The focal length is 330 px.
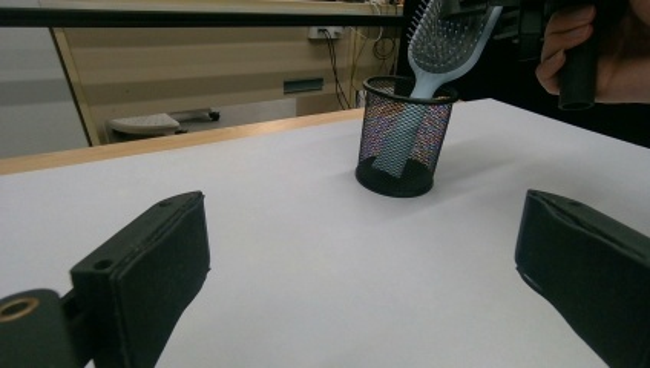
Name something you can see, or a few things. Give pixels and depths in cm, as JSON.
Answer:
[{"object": "brush", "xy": [440, 42], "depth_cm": 31.7}, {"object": "cup", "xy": [403, 134], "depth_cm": 29.8}]

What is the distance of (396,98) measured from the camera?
0.28 m

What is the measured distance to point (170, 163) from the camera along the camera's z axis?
36.2 centimetres

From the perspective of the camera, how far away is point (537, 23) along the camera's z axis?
0.969ft

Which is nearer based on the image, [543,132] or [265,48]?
[543,132]

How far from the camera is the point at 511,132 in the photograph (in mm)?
503

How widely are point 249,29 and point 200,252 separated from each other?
1.44 m

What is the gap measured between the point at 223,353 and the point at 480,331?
150mm

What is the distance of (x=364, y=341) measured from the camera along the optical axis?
190 millimetres

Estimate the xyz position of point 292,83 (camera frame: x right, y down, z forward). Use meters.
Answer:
(-0.157, -0.472, 1.560)

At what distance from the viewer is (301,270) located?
235 millimetres

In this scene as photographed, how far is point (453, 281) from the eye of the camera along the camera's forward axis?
0.23 m

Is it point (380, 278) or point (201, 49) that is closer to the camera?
point (380, 278)

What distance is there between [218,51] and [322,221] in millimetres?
1252

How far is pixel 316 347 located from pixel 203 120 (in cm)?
207.2

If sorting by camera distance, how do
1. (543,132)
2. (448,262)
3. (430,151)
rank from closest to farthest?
(448,262), (430,151), (543,132)

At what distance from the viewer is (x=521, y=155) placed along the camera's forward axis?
1.413 ft

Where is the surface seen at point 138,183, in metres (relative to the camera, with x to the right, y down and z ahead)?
(-0.182, -0.001, 0.322)
